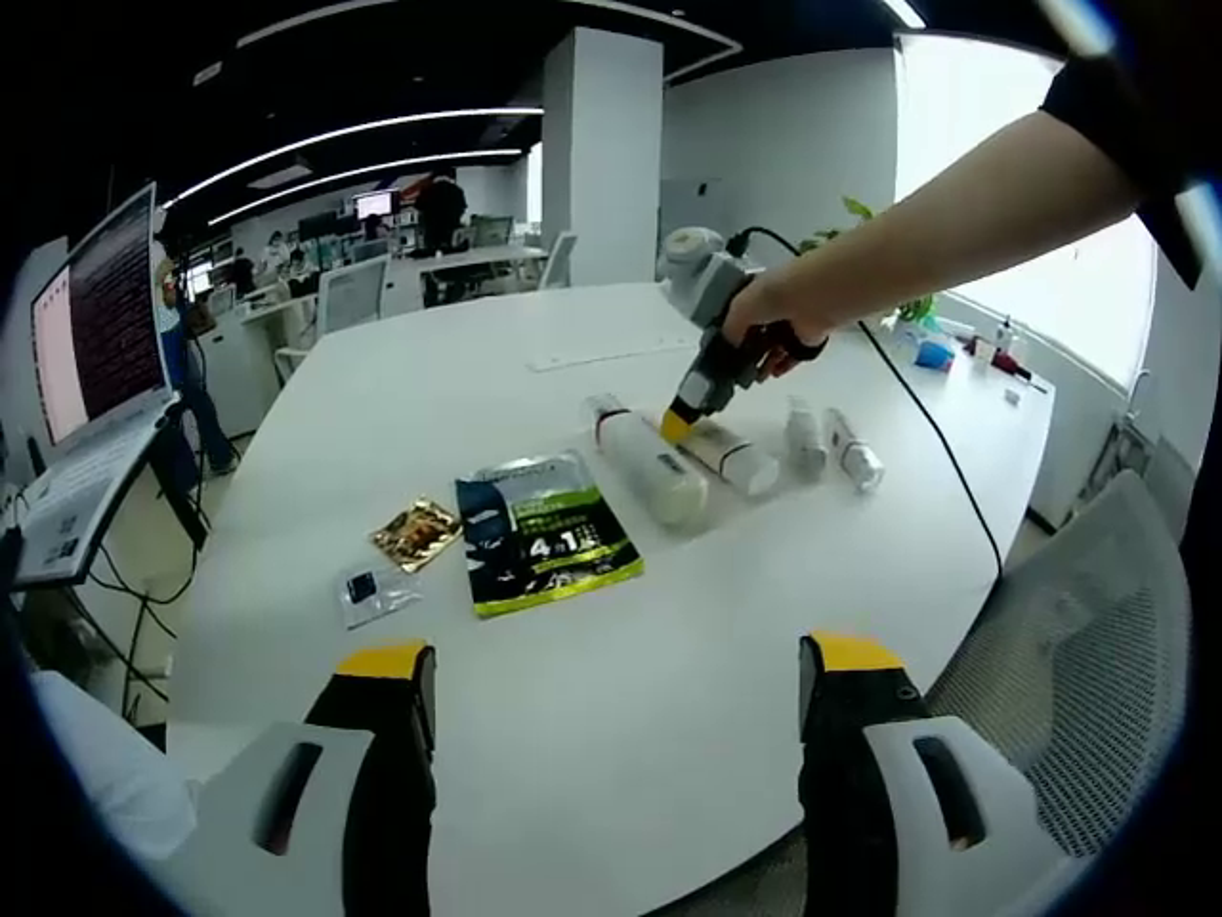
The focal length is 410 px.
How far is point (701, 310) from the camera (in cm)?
31.0
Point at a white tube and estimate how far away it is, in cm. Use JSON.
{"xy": [673, 491], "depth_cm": 29.2}
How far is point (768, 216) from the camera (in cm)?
258.9
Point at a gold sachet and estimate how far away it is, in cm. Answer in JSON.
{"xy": [426, 526], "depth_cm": 29.6}
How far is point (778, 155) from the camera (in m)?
2.27
